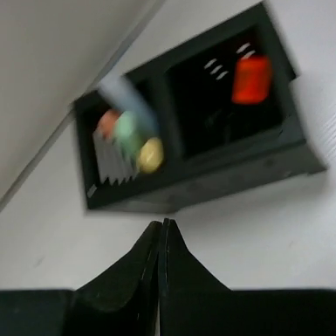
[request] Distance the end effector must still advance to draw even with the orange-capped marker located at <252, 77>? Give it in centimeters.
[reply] About 15.4 cm
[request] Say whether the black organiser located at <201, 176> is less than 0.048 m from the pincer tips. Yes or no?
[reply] No
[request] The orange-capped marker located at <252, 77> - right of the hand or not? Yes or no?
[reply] Yes
